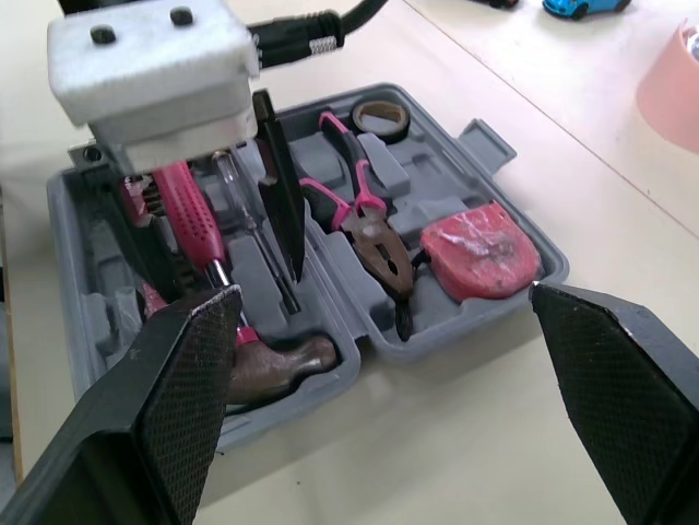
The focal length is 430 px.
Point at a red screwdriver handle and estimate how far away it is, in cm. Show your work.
Pixel: (194, 230)
Edges: (170, 224), (208, 208)
Size in pixels = sqrt((208 - 170)^2 + (224 - 208)^2) = 41 px
True size ≈ 2.3 cm
Distance from the camera = focal length * true size / size in pixels = 430 * 2.3 / 41 = 24.1 cm
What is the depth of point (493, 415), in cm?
19.6
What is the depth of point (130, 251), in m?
0.184
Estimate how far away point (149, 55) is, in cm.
10.1
